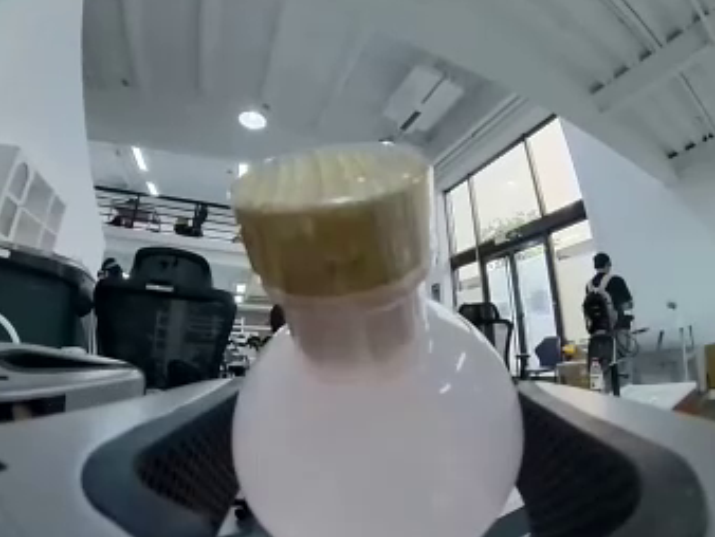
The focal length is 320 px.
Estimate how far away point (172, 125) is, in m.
5.439
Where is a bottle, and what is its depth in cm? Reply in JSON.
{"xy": [377, 419], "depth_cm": 5.8}
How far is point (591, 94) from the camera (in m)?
2.095
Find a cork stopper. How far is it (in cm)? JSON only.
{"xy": [339, 218], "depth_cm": 4.9}
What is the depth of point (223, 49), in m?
4.635
